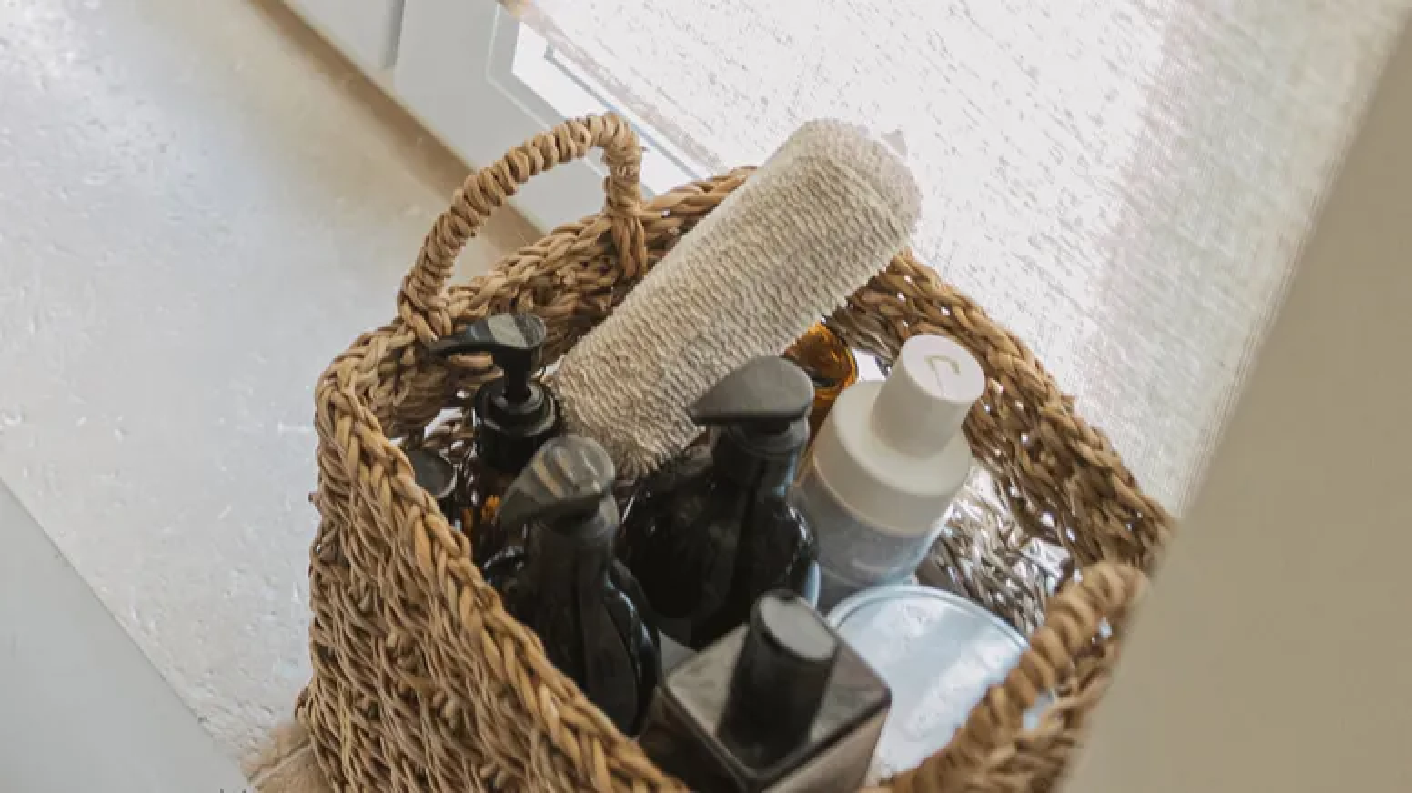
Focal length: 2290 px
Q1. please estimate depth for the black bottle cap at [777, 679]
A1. 95.9 cm, roughly.

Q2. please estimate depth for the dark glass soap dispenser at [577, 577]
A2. 105.6 cm, roughly.

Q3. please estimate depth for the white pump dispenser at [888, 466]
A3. 115.4 cm, roughly.

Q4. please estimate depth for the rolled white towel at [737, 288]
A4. 115.6 cm, roughly.

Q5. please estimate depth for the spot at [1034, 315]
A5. 129.4 cm, roughly.

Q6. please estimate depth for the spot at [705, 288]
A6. 115.9 cm, roughly.

